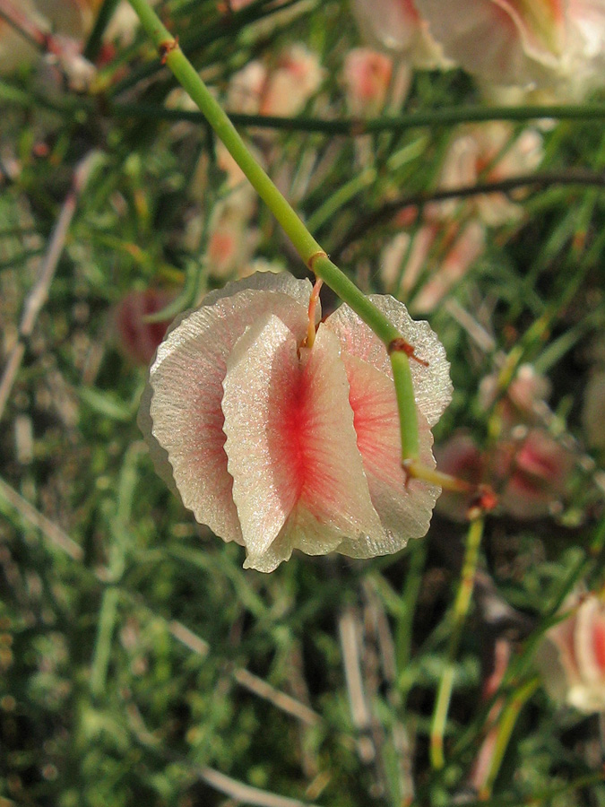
Q1. Estimate the calligonum aphyllum specimen at x=292, y=423's real width, not how big it looks in the image.
A1. 1.5 cm

Q2. Report the depth value at the calligonum aphyllum specimen at x=292, y=423.
A) 9.5 cm B) 6.0 cm
A2. B

